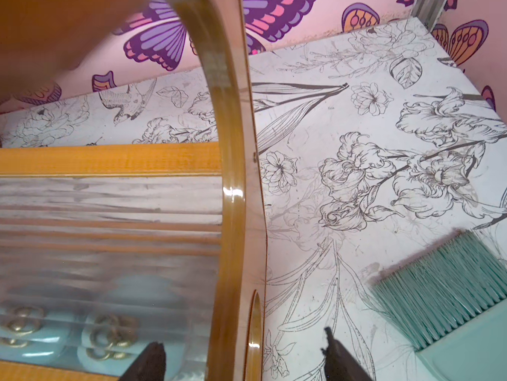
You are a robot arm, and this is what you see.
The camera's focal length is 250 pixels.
Q1. Work out how far left or right the teal plastic brush is from the claw. (in cm)
A1. Right: 21.1cm.

Q2. What's the approach distance from the fingertips to the teal plastic brush? (in cm)
A2. Roughly 10.0cm.

